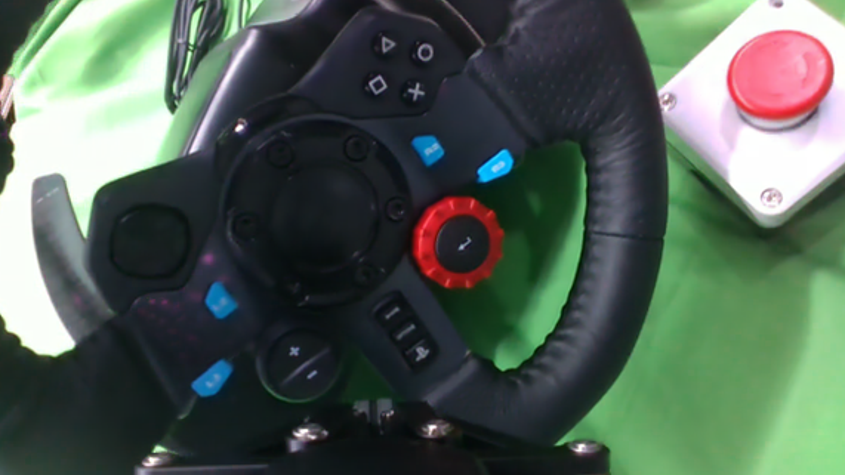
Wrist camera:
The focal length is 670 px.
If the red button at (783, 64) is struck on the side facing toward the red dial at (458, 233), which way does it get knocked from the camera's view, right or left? right
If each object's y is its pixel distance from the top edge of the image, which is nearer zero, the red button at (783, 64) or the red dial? the red button
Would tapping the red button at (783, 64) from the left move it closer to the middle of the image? no
